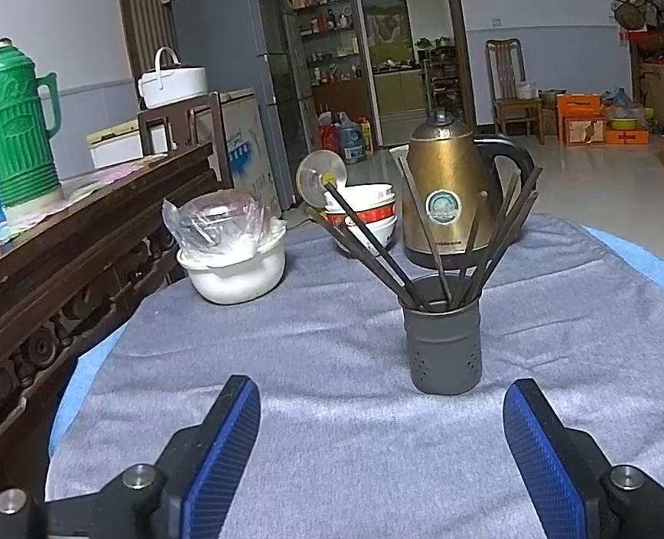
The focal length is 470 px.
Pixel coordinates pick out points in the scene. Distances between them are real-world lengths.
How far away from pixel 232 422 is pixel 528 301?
0.539 metres

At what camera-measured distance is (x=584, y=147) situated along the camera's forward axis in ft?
11.771

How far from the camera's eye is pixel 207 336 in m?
0.641

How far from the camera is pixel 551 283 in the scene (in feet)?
1.937

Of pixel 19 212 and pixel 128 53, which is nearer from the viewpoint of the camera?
pixel 19 212

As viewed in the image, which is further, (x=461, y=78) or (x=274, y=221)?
(x=461, y=78)

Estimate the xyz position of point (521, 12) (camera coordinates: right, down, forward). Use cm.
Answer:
(185.6, -259.9, 394.6)

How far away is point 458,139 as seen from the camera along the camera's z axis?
0.641 m

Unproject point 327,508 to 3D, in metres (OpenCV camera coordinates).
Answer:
(-0.007, 0.194, 0.348)

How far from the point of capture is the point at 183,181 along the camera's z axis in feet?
3.313

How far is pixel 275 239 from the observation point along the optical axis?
712mm

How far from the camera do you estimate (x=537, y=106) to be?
4037mm

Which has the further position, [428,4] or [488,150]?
[428,4]

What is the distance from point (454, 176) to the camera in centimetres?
64.6

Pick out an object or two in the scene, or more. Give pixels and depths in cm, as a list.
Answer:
- grey cloth (369, 524): 32.6 cm
- brass kettle (449, 199): 65.1 cm
- plastic bag (218, 226): 67.1 cm
- dark grey utensil holder (443, 345): 41.8 cm

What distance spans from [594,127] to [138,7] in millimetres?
3842

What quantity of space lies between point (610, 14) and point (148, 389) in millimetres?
5244

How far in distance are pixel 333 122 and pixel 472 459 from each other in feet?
14.192
